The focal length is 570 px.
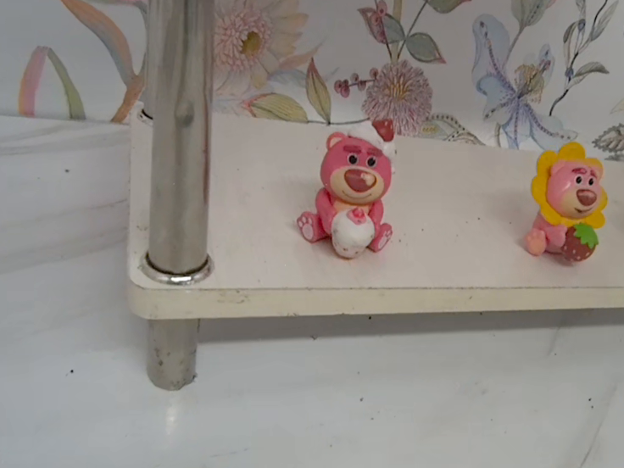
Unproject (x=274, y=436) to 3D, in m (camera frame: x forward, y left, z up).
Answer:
(0.285, 0.017, -0.094)

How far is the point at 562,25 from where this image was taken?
0.689m

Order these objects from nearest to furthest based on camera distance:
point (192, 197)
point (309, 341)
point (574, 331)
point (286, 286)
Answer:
point (192, 197) → point (286, 286) → point (309, 341) → point (574, 331)

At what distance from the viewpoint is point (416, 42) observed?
2.128ft

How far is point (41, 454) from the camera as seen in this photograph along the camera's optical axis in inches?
10.32

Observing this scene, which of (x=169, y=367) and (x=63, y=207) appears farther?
(x=63, y=207)

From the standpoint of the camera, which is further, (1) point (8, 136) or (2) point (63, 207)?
(1) point (8, 136)

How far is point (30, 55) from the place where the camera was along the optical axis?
549mm

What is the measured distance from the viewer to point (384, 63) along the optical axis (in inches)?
25.55

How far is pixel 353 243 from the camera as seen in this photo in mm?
292

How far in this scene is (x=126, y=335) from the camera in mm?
329

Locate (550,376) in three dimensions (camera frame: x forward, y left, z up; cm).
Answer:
(35.4, -15.9, -8.8)

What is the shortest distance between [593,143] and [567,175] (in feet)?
1.779

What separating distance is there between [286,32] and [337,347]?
0.362 m

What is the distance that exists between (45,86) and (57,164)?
0.128 metres

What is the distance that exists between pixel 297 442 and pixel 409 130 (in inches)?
19.03

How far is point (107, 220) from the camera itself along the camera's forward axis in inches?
16.47

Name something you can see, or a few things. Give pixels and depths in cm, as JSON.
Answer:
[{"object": "red-pink bear", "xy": [348, 195], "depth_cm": 29.3}]
